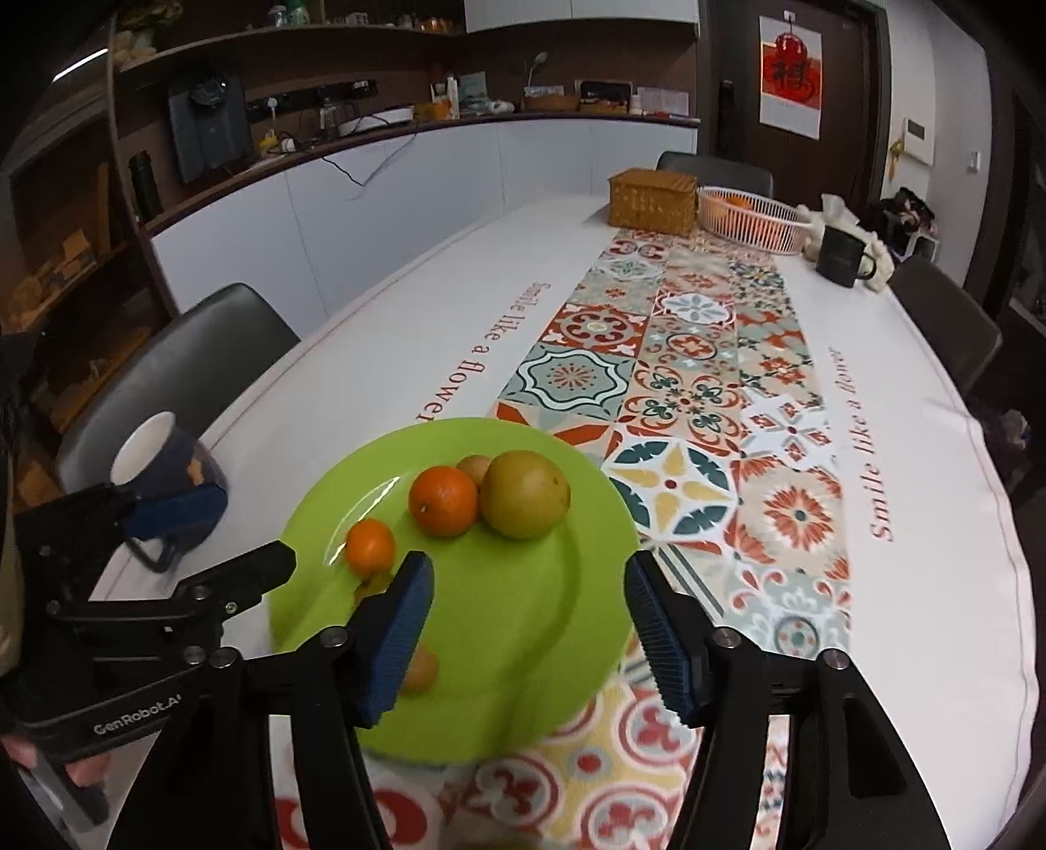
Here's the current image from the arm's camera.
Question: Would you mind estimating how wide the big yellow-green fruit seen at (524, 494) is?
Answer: To grasp the big yellow-green fruit seen at (524, 494), the gripper must open about 1.8 inches.

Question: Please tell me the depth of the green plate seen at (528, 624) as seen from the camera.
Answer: In this image, the depth of the green plate seen at (528, 624) is roughly 7.7 inches.

